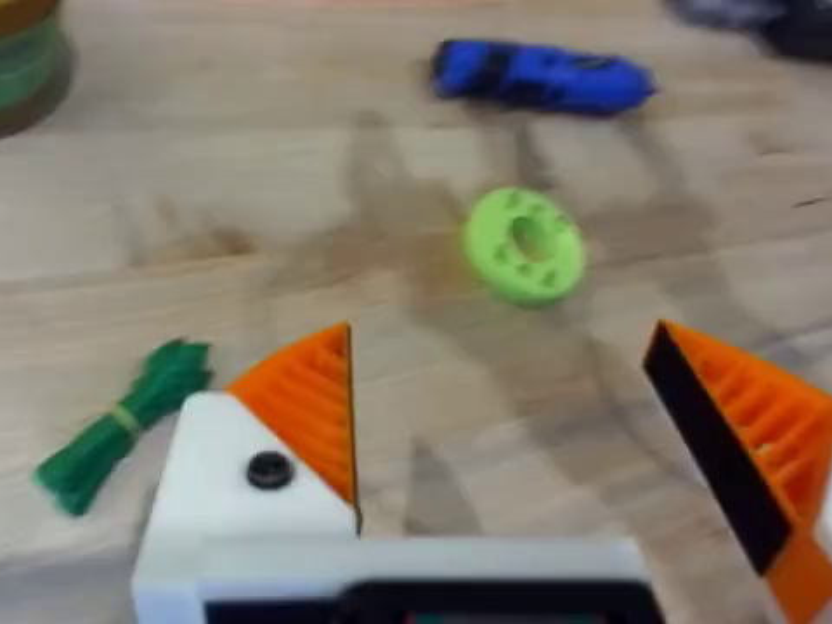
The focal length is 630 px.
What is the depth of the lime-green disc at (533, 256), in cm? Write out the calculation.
Actual size ≈ 8.8 cm
Edge pixels: (479, 201), (569, 292)
Size in the image = √((569 - 479)² + (292 - 201)²) = 128 px
Depth = focal length × actual size / size in the image = 630 × 8.8 / 128 = 43.3 cm
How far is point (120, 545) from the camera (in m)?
0.297
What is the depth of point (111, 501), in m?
0.302
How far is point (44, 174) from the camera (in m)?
0.355
